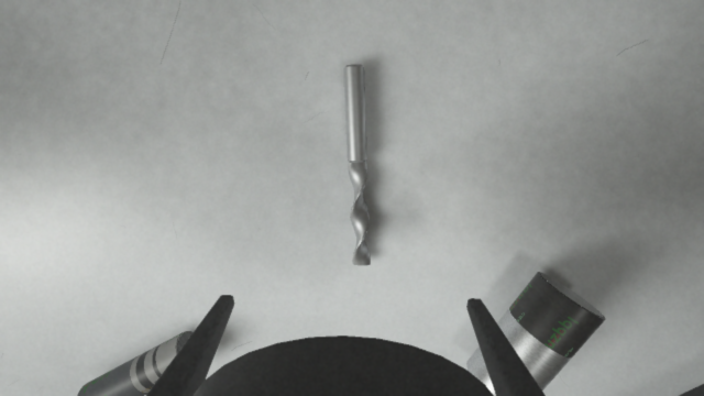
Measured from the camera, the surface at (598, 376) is 197 millimetres away.
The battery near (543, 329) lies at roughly 158 millimetres from the camera.
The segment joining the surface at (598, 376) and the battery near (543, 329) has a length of 76 millimetres.
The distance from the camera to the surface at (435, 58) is 161 millimetres.
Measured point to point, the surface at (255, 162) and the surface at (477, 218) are 115 millimetres apart.
